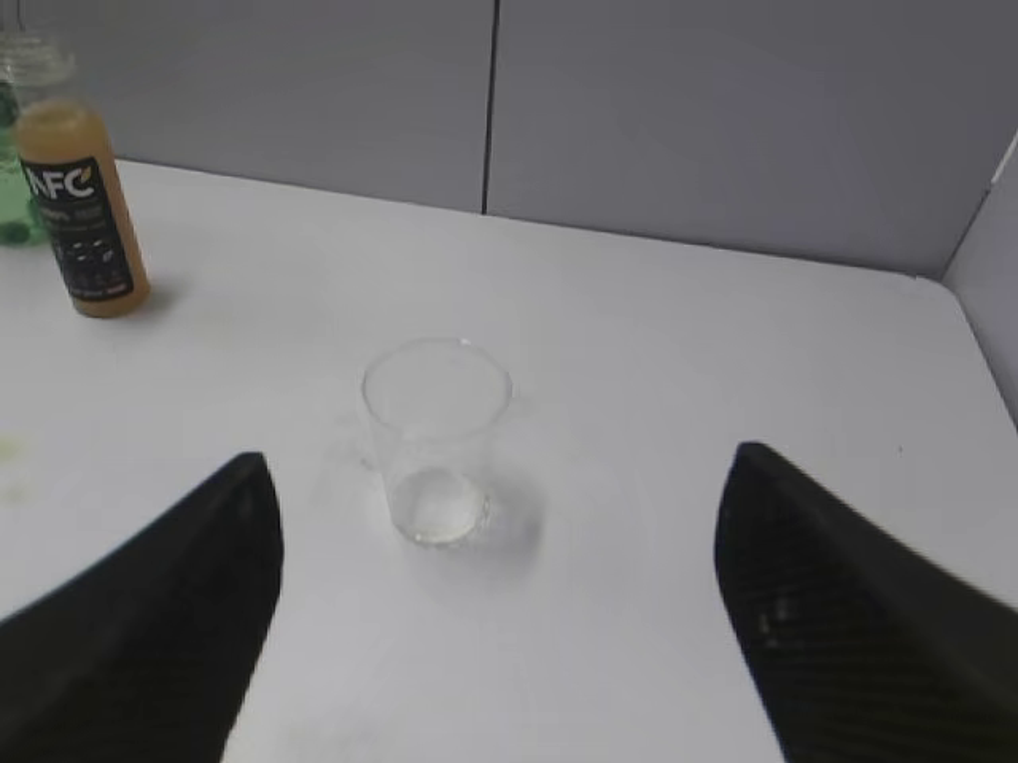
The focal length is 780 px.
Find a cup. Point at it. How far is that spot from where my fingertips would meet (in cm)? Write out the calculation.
Where the fingertips would meet: pixel (504, 516), depth ≈ 12.1 cm
Cup: pixel (436, 396), depth ≈ 44.4 cm
Ahead = object depth - fingertip depth = 44.4 - 12.1 = 32.3 cm
Right of the fingertips ≈ -4.2 cm
Down from the fingertips ≈ 0.0 cm
Total distance = sqrt(ahead^2 + right^2 + down^2) = sqrt(32.3^2 + (-4.2)^2 + 0.0^2) = 32.6 cm
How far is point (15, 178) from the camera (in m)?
0.559
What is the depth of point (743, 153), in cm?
60.2
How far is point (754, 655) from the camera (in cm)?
11.1
